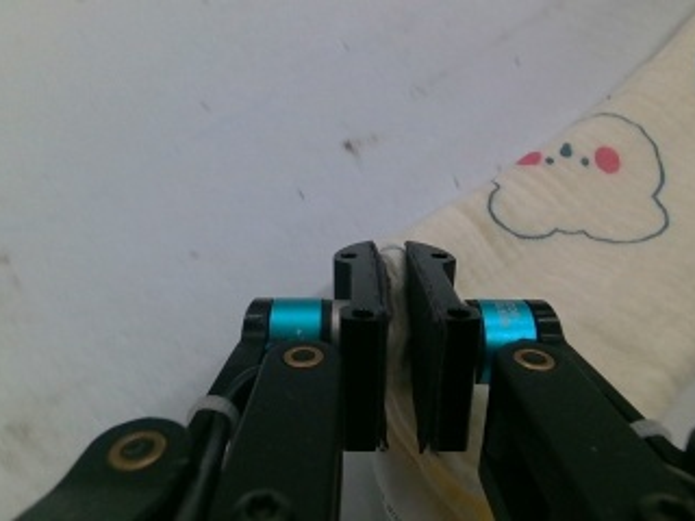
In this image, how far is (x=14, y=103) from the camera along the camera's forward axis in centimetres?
17.4

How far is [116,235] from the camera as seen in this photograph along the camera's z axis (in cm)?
14.4

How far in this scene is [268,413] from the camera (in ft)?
0.191

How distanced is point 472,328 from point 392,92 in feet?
0.430

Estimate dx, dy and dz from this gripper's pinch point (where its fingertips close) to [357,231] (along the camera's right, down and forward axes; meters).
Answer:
(-0.006, -0.017, 0.033)

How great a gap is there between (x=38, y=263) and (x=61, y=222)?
0.050 feet

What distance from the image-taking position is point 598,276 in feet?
0.396

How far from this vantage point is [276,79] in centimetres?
18.5

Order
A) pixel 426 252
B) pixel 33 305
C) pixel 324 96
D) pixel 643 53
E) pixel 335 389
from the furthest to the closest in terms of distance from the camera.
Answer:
pixel 643 53 → pixel 324 96 → pixel 33 305 → pixel 426 252 → pixel 335 389

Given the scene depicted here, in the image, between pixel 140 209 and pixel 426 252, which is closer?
pixel 426 252

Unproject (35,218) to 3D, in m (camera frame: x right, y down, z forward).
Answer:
(-0.098, -0.013, 0.146)

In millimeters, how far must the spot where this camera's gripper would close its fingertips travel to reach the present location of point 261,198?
60

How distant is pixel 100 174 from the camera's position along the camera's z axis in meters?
0.156

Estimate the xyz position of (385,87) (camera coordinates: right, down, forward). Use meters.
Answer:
(0.015, -0.067, 0.184)

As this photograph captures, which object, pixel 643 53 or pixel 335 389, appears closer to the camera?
pixel 335 389

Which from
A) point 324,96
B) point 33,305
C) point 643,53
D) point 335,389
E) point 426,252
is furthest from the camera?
point 643,53

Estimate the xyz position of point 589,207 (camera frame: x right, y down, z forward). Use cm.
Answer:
(7.2, -1.6, 14.0)

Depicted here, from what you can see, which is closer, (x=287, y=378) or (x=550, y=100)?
(x=287, y=378)

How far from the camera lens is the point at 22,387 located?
11.8 cm

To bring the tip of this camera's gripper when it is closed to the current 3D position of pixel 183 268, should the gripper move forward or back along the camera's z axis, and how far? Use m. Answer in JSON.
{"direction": "forward", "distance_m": 0.024}

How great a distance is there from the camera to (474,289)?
0.120 meters

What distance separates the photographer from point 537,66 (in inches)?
7.65

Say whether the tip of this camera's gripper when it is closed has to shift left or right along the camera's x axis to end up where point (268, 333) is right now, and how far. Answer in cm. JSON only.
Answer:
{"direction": "left", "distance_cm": 2.2}

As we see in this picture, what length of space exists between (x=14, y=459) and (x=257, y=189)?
97 millimetres

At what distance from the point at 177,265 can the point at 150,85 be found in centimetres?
8.6

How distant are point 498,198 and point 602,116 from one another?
62 mm

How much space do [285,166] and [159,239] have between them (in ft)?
0.157
